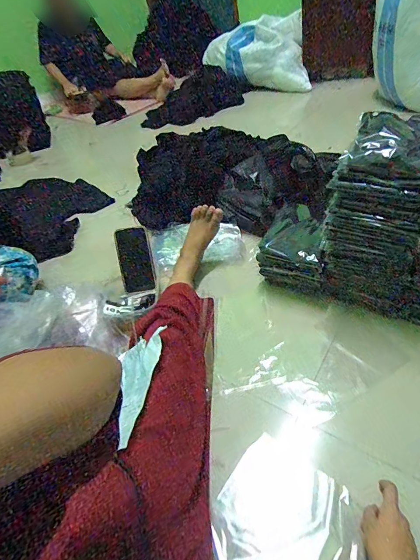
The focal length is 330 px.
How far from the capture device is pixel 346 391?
0.615 meters

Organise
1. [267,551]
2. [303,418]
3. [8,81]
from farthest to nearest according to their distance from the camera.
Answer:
[8,81], [303,418], [267,551]

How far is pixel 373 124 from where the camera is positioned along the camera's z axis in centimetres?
54.1

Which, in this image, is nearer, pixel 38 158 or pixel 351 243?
pixel 351 243

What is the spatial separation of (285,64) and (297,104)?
0.276 metres

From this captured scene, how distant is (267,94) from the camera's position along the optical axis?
6.769ft

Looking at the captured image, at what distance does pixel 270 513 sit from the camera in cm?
53.7

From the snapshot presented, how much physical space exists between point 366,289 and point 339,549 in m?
0.440

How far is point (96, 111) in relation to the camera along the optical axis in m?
2.298

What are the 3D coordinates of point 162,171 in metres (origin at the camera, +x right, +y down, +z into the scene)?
(-0.154, -0.395, 1.189)

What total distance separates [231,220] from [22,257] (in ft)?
1.801

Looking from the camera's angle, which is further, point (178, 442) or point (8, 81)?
point (8, 81)

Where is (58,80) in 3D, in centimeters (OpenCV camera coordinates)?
(-96.6, -134.6, 228.5)

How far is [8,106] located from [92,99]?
63.0 cm

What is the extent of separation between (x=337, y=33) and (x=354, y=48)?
0.463 feet

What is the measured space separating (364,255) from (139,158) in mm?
961

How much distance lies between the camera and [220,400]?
67.2cm

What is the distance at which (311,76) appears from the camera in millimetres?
1954

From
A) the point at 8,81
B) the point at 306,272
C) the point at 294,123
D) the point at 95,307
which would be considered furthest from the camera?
the point at 294,123

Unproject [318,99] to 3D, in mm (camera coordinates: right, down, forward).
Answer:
(716, -1192, 1962)

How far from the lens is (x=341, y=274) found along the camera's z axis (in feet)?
2.271

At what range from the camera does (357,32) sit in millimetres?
1783

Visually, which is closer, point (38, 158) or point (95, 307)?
point (95, 307)
